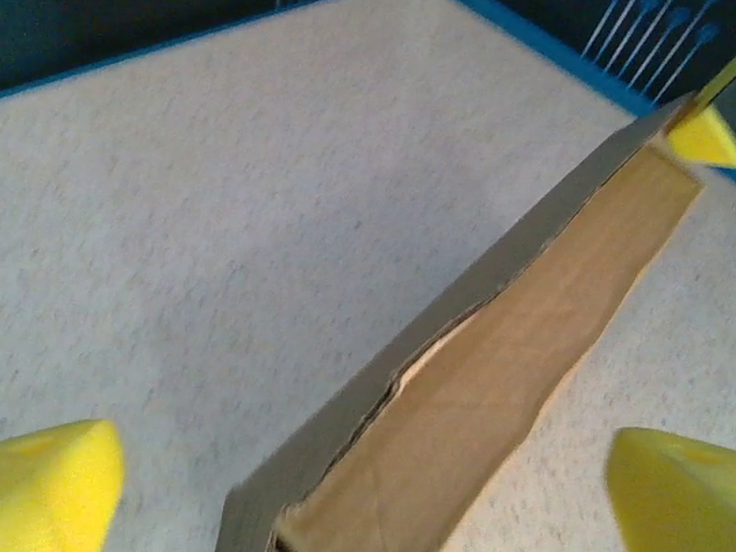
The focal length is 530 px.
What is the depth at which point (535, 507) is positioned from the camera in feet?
1.087

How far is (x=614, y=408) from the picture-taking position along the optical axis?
15.15 inches

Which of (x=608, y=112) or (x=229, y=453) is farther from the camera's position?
(x=608, y=112)

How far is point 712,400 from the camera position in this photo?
405mm

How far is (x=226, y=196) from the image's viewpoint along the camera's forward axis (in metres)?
0.423

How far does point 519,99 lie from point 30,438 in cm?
60.2

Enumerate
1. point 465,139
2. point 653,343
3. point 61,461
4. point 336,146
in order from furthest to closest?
point 465,139 → point 336,146 → point 653,343 → point 61,461

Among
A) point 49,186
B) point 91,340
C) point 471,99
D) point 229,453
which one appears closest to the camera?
point 229,453

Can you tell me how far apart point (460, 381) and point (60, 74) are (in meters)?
0.484

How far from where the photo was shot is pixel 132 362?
0.329m

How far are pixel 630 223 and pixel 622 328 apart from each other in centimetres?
20.7

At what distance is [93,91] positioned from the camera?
0.461 metres

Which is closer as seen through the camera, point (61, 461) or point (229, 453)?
point (61, 461)

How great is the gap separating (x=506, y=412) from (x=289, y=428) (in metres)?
0.177

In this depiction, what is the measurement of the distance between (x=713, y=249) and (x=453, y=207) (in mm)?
261

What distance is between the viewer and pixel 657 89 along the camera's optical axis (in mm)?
651

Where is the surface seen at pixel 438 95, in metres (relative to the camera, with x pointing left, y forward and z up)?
(-0.076, 0.567, 0.195)

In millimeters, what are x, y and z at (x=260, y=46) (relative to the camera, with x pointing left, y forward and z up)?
(115, 552, 244)

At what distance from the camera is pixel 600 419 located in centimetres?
37.7

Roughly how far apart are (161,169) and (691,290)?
0.468 metres

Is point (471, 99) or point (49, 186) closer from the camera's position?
point (49, 186)

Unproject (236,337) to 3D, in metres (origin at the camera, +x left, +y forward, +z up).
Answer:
(0.089, 0.354, -0.041)

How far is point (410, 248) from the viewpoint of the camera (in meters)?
0.432
